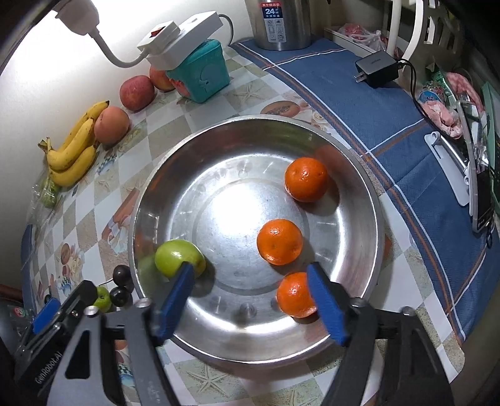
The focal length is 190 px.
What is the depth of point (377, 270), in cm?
11.6
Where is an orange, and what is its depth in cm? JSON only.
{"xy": [280, 239], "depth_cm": 14.0}
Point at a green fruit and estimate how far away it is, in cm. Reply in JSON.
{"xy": [172, 253], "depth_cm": 15.2}
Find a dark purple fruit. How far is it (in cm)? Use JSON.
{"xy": [120, 296], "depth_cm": 16.7}
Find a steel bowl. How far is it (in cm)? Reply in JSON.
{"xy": [216, 188], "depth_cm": 20.0}
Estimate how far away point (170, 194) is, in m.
0.20
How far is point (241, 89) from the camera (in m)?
0.24
